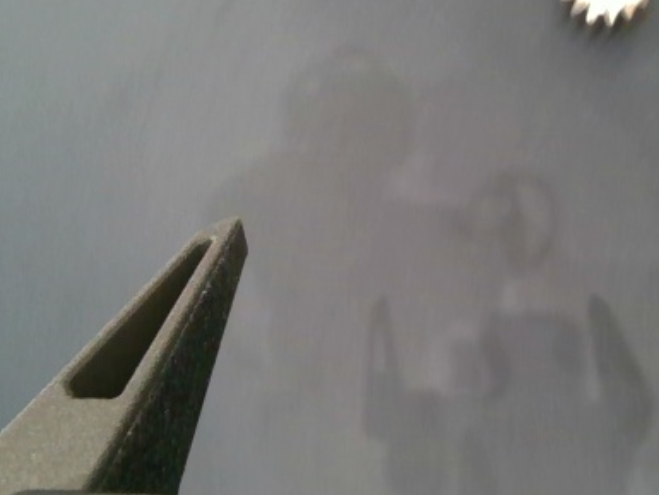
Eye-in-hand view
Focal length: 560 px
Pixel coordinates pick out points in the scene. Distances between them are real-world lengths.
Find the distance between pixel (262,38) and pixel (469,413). around 21.6 cm
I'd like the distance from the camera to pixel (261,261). around 28.6 cm
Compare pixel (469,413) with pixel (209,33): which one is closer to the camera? pixel (469,413)
